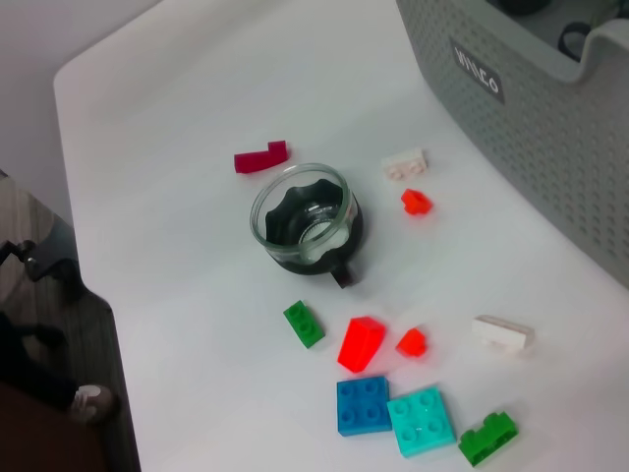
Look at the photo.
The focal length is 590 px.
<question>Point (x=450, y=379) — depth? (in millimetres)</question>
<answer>360 millimetres</answer>
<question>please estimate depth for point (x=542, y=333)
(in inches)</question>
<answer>14 inches</answer>
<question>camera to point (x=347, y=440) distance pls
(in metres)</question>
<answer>0.36 metres</answer>
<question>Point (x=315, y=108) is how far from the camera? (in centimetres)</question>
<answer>55 centimetres</answer>
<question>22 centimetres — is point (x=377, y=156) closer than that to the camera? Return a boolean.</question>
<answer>false</answer>
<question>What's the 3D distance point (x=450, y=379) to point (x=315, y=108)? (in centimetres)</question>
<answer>29 centimetres</answer>
